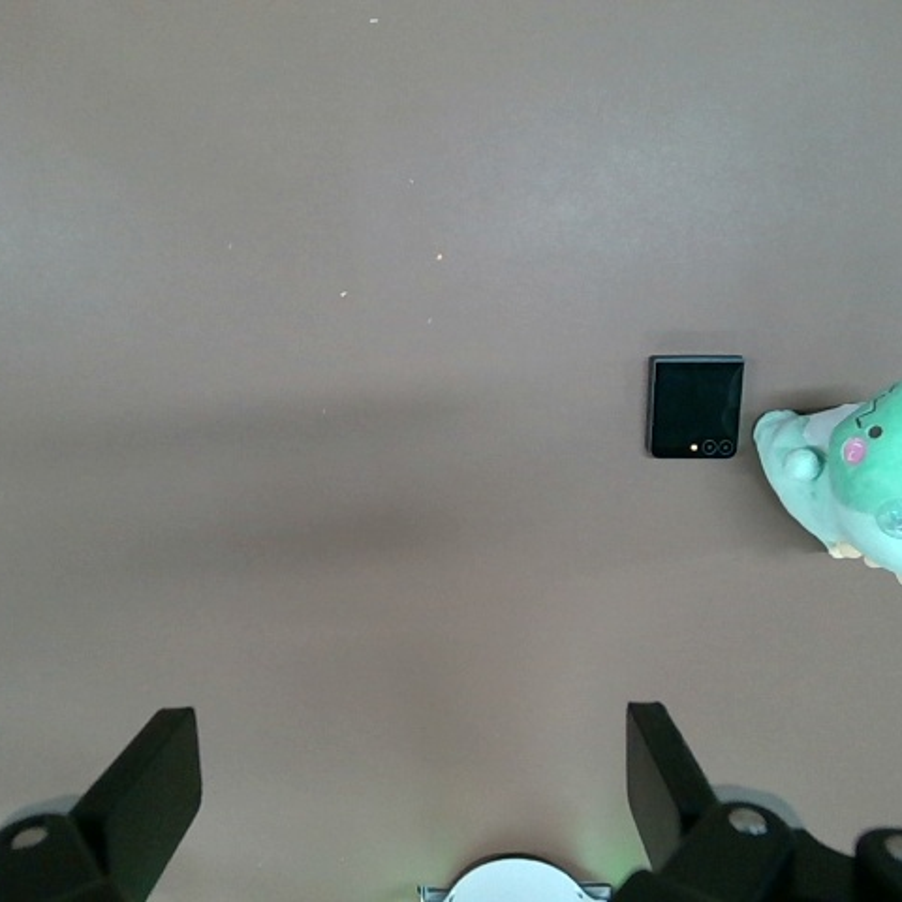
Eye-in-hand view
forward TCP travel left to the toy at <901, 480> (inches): 10.5
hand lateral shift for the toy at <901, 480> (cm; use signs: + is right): +27.5
